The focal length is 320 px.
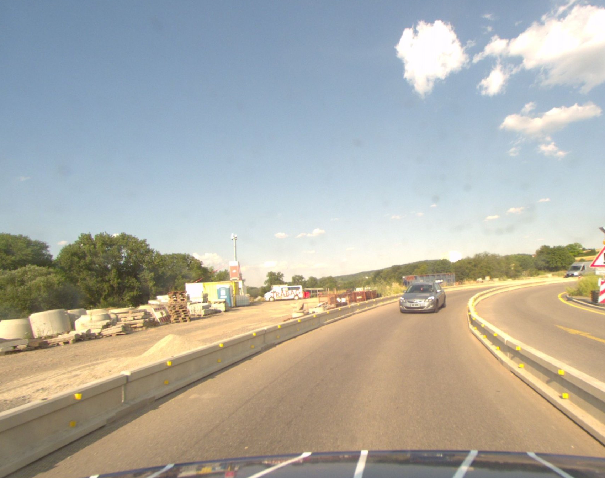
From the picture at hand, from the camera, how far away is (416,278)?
1387 inches

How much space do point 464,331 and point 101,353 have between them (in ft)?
37.2

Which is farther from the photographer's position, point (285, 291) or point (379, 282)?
point (285, 291)

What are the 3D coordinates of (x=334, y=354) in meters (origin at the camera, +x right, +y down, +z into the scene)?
(0.76, 2.70, 7.33)

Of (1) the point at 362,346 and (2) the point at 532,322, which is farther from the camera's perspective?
(2) the point at 532,322

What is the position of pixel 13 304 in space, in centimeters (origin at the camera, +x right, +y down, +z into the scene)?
(-6720, 1665, 9066)

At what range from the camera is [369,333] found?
1002 centimetres

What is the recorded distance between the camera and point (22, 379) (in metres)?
8.43

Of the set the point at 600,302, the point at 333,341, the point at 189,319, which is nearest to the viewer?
the point at 333,341

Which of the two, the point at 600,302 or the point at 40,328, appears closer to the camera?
the point at 600,302

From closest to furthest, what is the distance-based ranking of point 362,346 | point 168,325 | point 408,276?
point 362,346
point 168,325
point 408,276

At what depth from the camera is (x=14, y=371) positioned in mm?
9326

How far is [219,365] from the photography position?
20.1ft

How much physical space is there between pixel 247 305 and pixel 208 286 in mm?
4150

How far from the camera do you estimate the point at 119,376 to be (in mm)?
6162

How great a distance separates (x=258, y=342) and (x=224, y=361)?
1.45m

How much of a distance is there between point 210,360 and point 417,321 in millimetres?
8960

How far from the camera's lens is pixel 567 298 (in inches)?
689

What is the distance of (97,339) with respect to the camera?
1386cm

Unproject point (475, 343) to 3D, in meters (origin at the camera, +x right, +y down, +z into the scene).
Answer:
(4.42, 2.63, 7.36)

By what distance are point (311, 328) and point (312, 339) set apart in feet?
4.34

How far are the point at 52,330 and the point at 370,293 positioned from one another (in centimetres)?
1667

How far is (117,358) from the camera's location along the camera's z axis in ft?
32.6
